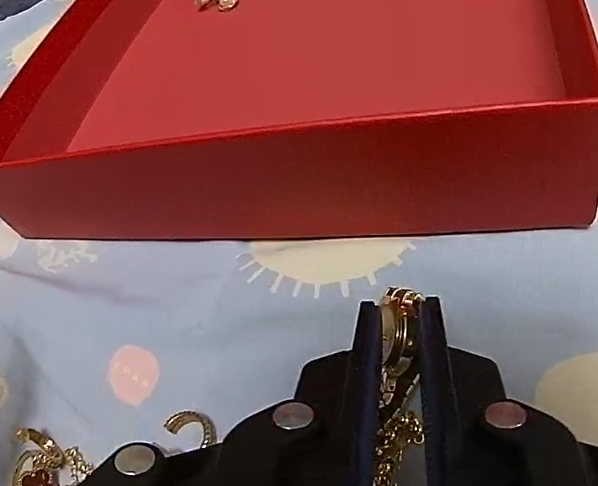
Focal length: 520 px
the surface at (246, 319) depth value (centimetres) = 15.7
the gold clover charm @ (34, 479) z distance from camera (centimetres) = 15.3
range the gold clover charm @ (34, 479) to the surface at (288, 351) (centimetres) = 10.8
distance from camera to the red box @ (314, 173) (centimetres) = 13.3
depth to the surface at (288, 351) (centimetres) = 14.8
Euclidean distance the red box @ (314, 173) to the surface at (146, 351) (centimetres) = 8.2
depth to the surface at (474, 392) (centimetres) = 8.5
the surface at (425, 234) depth (centimetres) = 14.9
